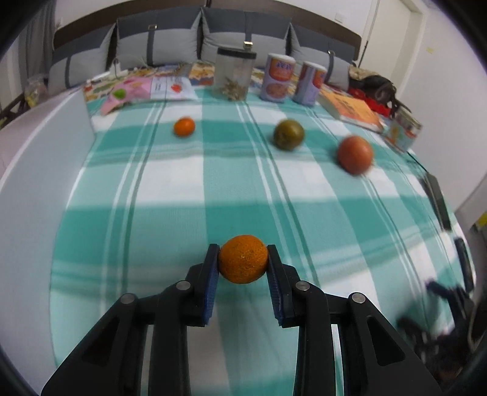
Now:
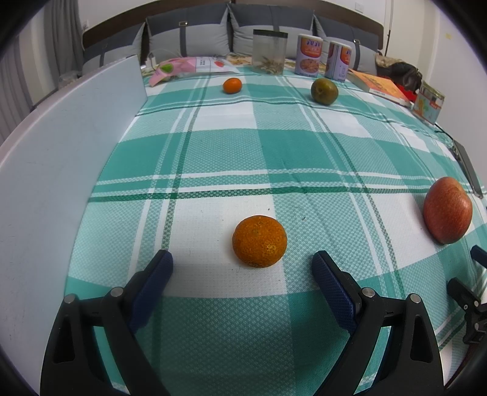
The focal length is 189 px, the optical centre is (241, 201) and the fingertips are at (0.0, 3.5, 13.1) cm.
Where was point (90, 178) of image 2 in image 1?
[45, 256]
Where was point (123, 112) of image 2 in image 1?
[68, 165]
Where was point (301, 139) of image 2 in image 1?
[252, 218]
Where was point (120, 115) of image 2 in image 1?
[65, 169]
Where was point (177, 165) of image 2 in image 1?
[123, 260]
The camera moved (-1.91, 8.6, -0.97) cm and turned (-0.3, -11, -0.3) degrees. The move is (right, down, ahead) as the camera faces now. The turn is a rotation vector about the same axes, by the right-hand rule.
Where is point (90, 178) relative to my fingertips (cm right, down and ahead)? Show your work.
Same point in image 1: (45, 256)
Lens distortion: too large to triangulate
Estimated depth: about 15.0 cm
Right of the camera: about -15.8 cm
Down from the camera: about -2.4 cm
From the fingertips = (right, down, depth) - fingertips = (-15.8, -2.4, 15.0) - (0.0, 3.5, 13.1) = (-15.8, -5.9, 1.9) cm
Would the fingertips close on that exact spot? no
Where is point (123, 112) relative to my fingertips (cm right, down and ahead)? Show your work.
Same point in image 1: (68, 165)
Lens distortion: too large to triangulate
Estimated depth: about 21.1 cm
Right of the camera: about -17.0 cm
Down from the camera: about -12.8 cm
From the fingertips = (right, down, depth) - fingertips = (-17.0, -12.8, 21.1) - (0.0, 3.5, 13.1) = (-17.0, -16.3, 8.0) cm
Would the fingertips close on that exact spot? no
